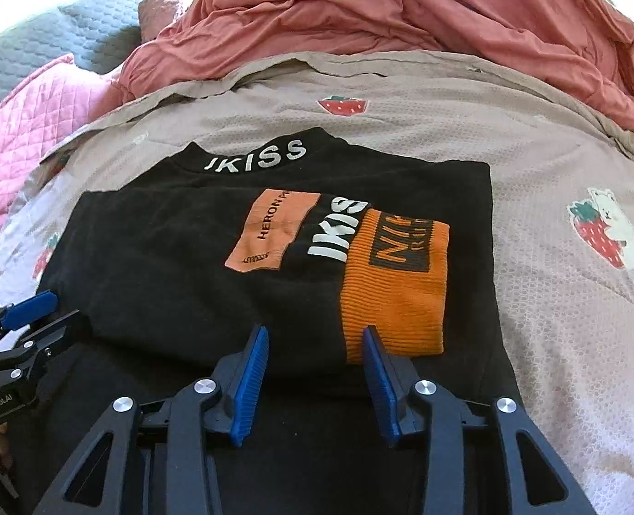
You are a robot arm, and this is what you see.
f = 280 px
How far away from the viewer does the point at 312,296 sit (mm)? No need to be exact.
Roughly 128 mm
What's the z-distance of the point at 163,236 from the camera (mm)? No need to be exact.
Roughly 173 mm
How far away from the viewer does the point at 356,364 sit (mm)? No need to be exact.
Roughly 115 mm
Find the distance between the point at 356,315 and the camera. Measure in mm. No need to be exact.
Roughly 121 mm
